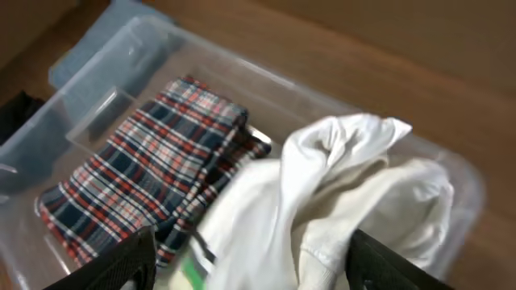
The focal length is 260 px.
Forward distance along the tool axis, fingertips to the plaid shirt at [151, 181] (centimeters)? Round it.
17
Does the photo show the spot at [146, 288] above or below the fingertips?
below
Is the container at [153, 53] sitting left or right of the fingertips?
left
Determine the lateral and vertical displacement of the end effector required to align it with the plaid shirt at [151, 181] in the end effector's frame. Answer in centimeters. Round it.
left 11, down 8
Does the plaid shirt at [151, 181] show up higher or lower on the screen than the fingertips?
higher
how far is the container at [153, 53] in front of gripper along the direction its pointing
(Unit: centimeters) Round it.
29
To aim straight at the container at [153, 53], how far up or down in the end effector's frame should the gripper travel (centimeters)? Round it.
up 4
